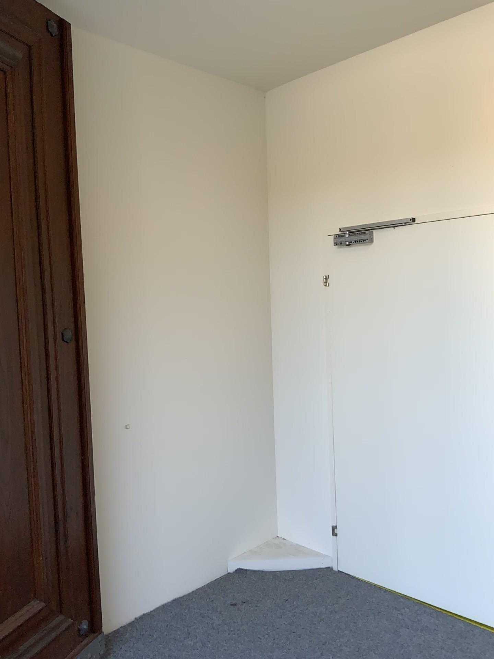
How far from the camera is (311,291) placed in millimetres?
3316

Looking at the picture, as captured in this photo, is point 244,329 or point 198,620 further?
point 244,329

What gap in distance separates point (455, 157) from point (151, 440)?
6.91ft

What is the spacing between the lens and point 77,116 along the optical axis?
8.59 ft

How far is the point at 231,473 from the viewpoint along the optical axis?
3.42 meters

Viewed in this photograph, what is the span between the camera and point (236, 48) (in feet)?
9.39

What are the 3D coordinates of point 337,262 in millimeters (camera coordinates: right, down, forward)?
(527, -345, 3178)

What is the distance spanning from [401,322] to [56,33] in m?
2.11

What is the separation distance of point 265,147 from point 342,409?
1720 millimetres

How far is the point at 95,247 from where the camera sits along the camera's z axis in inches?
106

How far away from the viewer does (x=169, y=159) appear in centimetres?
303

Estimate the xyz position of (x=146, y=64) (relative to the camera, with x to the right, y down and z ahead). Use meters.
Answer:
(-0.52, -1.36, 2.89)

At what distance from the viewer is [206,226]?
3.23m

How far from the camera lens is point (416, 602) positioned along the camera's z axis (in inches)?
115

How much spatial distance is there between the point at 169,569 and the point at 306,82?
2887 millimetres

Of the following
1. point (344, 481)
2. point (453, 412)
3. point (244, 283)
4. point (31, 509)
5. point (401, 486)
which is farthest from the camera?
point (244, 283)

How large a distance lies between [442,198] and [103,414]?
6.56 ft

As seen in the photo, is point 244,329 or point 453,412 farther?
point 244,329

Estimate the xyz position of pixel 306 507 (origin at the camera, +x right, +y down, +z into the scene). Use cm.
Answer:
(38, 116, 345)

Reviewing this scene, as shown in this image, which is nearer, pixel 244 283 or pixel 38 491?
pixel 38 491

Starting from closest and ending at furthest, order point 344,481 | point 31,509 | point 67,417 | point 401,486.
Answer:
point 31,509
point 67,417
point 401,486
point 344,481

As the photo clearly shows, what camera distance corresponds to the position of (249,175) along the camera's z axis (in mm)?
3510

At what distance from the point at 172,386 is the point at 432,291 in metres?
1.47
